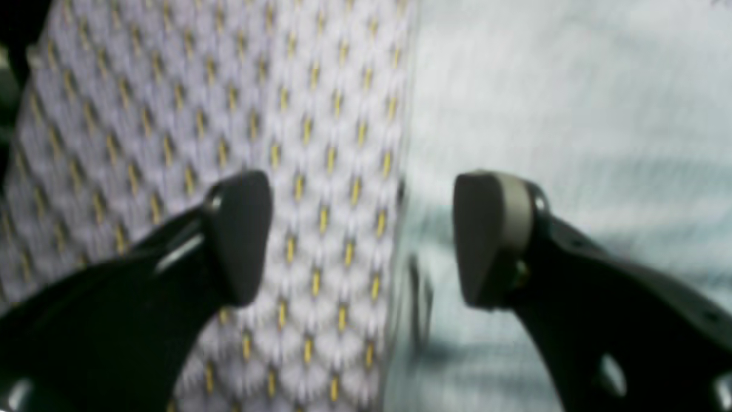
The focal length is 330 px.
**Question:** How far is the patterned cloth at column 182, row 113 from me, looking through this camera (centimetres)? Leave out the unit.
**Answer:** 23.3

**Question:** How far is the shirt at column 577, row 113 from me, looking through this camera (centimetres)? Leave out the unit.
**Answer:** 22.9

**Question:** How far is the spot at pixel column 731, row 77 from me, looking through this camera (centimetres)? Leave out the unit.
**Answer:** 23.4

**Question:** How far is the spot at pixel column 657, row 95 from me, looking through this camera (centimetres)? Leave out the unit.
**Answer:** 23.1

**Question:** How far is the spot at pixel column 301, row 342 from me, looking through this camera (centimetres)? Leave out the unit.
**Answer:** 20.0

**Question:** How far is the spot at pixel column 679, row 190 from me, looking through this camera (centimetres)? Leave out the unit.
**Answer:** 21.9

